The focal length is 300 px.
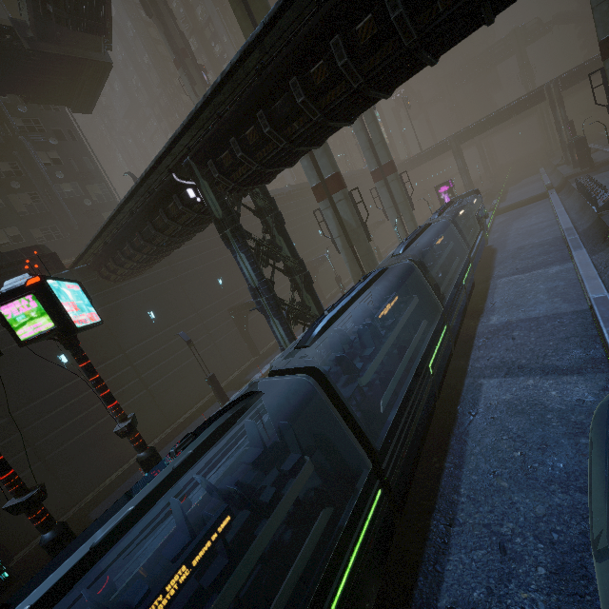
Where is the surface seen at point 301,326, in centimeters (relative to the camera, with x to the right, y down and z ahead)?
(-32, 217, 2958)

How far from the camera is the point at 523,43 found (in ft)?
241

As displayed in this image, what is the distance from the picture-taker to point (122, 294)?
20.4 meters

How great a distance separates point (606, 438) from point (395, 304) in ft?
27.0

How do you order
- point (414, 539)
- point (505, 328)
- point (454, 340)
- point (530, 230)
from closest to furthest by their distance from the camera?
point (414, 539) → point (454, 340) → point (505, 328) → point (530, 230)

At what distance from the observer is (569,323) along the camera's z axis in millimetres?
13836

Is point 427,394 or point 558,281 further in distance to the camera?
point 558,281

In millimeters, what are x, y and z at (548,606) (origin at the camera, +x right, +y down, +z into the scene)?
(4872, 6031, 6078)

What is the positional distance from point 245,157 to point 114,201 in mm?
29839

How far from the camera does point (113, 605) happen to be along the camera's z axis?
189 inches

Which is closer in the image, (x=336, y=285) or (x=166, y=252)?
(x=166, y=252)

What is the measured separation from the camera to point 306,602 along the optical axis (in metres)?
5.08

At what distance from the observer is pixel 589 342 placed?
12.2 metres

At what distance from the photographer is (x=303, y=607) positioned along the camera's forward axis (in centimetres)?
504

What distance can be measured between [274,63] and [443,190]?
129 ft

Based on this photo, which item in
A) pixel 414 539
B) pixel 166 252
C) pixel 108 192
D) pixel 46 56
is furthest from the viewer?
pixel 108 192

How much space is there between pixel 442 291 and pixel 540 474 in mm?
8213

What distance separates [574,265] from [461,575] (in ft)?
62.0

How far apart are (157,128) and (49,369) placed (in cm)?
6829

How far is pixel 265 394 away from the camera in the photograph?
805 cm

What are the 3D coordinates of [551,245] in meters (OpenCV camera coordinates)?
(18.73, -4.44, 23.09)

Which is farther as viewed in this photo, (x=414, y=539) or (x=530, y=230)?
(x=530, y=230)

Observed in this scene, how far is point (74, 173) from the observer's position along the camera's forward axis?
2880cm
